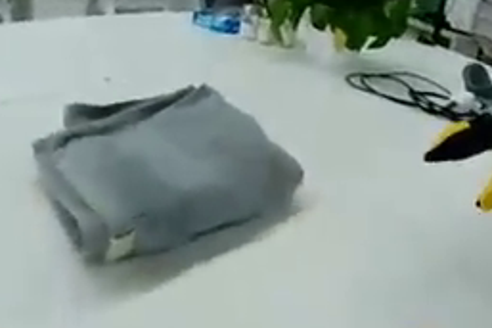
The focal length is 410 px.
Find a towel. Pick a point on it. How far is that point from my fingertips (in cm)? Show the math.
Where the fingertips would meet: pixel (216, 313), depth ≈ 12.4 cm
Towel: pixel (165, 187), depth ≈ 28.6 cm
Forward = object depth − fingertip depth = 28.6 − 12.4 = 16.2 cm
Right of the fingertips ≈ -3.9 cm
Down from the fingertips ≈ -2.9 cm
Total distance = √(forward² + right² + down²) = √(16.2² + (-3.9)² + (-2.9)²) = 16.9 cm
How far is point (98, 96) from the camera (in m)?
0.54
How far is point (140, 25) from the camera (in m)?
1.01
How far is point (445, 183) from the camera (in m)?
0.45
